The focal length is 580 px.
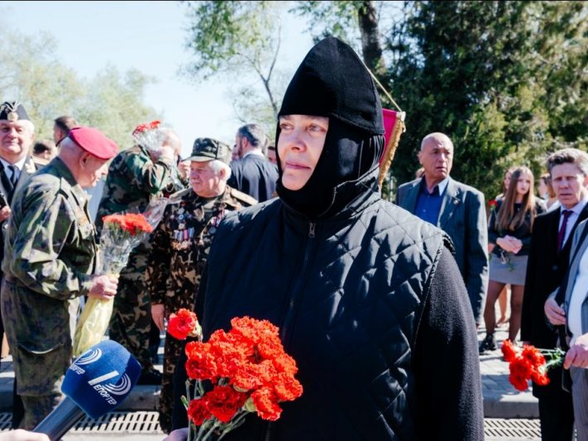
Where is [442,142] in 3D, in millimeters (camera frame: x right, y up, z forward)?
(1406, 734, 5446)

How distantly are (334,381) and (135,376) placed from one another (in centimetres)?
78

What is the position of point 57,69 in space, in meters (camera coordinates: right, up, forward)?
(-16.89, 10.75, 41.74)

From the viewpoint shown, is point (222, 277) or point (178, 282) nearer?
point (222, 277)

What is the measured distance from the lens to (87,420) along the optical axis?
5.63 metres

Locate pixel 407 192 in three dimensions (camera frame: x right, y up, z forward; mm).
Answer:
(1126, 279, 5737)

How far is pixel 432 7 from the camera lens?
16.5m

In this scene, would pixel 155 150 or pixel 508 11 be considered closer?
pixel 155 150

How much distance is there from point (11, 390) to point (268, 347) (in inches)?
216

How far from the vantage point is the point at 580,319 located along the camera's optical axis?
11.4 ft

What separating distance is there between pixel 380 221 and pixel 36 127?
40.6 m

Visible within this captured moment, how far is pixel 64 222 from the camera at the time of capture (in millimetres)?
3703

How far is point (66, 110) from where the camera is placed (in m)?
42.3

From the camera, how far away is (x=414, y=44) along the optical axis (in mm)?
16779

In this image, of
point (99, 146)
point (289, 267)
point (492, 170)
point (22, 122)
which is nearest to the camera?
point (289, 267)

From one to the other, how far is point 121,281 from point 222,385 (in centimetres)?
463

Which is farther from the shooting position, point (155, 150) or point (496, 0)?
point (496, 0)

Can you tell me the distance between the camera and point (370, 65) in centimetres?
1704

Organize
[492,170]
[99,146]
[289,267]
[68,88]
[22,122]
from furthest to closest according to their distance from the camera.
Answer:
1. [68,88]
2. [492,170]
3. [22,122]
4. [99,146]
5. [289,267]

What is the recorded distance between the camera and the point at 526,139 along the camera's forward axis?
16.1 meters

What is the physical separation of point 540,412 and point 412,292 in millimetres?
3245

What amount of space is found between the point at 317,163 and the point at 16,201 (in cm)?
264

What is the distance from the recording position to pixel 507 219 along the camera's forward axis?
7397 millimetres
